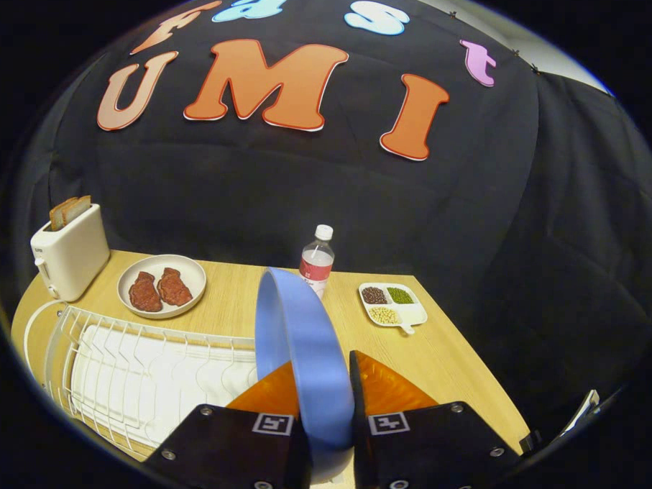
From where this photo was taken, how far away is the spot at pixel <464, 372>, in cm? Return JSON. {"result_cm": 33.5}
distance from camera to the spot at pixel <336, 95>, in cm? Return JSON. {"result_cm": 45.8}
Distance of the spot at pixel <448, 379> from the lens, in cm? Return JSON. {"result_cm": 32.0}
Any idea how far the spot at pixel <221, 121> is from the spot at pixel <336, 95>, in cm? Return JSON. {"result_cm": 28.0}
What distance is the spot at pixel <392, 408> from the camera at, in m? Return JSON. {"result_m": 0.073}
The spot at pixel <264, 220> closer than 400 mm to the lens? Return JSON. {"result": false}
